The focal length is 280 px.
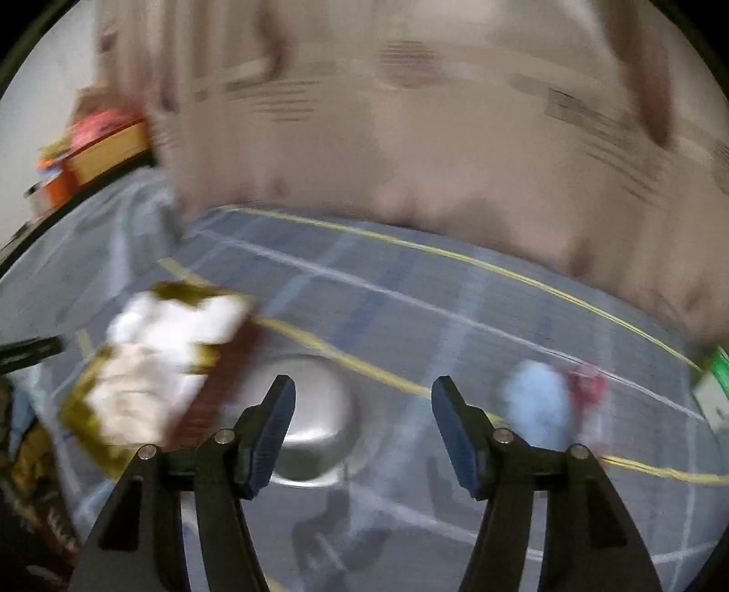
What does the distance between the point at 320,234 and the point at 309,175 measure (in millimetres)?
124

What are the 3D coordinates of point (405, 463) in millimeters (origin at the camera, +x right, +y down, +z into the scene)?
(35, 127, 204)

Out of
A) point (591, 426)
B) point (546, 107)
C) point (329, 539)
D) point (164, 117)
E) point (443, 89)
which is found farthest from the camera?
point (164, 117)

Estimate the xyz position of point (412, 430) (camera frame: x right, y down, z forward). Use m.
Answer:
(0.043, 0.106, 0.227)

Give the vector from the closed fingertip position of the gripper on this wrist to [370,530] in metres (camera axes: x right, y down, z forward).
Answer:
(0.004, 0.131, 0.034)

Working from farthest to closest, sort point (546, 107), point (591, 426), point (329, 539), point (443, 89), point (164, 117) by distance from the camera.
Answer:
point (164, 117) → point (443, 89) → point (546, 107) → point (591, 426) → point (329, 539)

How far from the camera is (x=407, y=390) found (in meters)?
0.257

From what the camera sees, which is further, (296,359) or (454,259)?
(454,259)

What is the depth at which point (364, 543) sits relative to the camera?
0.508 feet

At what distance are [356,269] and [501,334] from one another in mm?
212

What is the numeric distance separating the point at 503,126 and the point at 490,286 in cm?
22.2

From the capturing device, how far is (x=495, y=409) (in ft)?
0.768

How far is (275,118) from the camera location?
40.8 cm

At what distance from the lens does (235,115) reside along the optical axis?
1.413 feet

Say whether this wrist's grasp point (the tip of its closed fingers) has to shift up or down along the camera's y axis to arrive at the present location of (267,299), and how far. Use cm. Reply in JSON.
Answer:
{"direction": "up", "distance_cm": 4.8}

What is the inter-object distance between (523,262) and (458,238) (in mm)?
111

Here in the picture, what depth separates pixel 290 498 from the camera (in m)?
0.182

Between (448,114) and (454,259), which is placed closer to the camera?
(448,114)

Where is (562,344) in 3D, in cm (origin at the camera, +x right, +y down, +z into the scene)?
(24.7, 4.4, 28.1)

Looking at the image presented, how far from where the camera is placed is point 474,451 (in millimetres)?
68

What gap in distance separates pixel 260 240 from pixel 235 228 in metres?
0.096

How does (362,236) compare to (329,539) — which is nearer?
(329,539)

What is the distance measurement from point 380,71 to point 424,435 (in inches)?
17.42

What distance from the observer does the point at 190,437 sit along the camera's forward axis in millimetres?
190

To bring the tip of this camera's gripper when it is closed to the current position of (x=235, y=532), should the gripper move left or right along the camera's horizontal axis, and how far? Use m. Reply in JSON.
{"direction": "left", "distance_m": 0.028}

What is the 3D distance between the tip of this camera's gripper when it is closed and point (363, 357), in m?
0.157

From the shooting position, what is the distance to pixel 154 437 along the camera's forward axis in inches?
6.96
